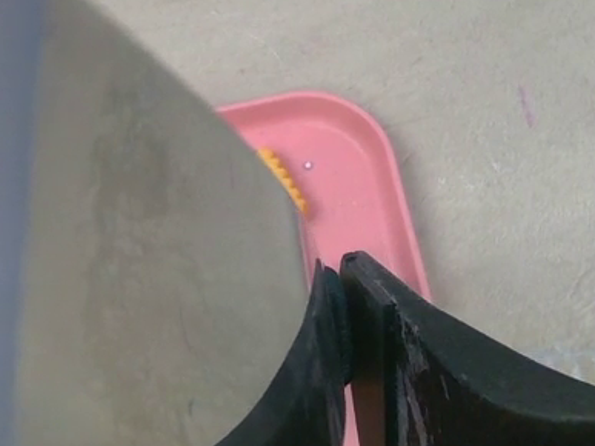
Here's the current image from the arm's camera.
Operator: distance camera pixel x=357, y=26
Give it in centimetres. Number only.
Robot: 28.1
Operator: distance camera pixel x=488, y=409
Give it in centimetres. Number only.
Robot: 6.6
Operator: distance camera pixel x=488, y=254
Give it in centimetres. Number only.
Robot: 24.3
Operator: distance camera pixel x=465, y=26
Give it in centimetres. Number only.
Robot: 27.6
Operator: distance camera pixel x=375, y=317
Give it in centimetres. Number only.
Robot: 11.1
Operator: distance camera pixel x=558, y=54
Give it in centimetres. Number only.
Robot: 26.8
